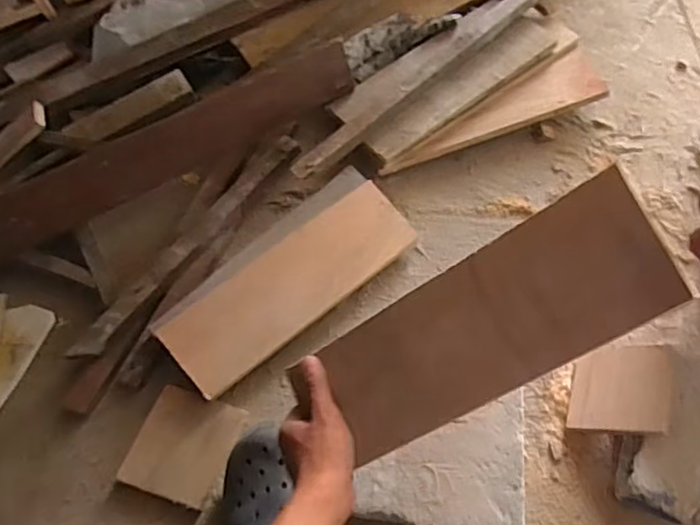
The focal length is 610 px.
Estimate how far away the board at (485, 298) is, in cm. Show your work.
Edges: (333, 397), (656, 227)
True size ≈ 29.2 cm
Size in the image = √((656 - 333)² + (397 - 227)²) = 365 px
Depth = focal length × true size / size in the image = 610 × 29.2 / 365 = 48.8 cm
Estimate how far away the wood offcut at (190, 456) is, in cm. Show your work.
Edges: (205, 400), (158, 498)
True size ≈ 13.3 cm
Size in the image = √((205 - 158)² + (498 - 400)²) = 109 px
Depth = focal length × true size / size in the image = 610 × 13.3 / 109 = 74.4 cm
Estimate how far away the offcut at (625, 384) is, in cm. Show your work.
Edges: (570, 389), (673, 389)
True size ≈ 13.0 cm
Size in the image = 673 - 570 = 103 px
Depth = focal length × true size / size in the image = 610 × 13.0 / 103 = 77.0 cm
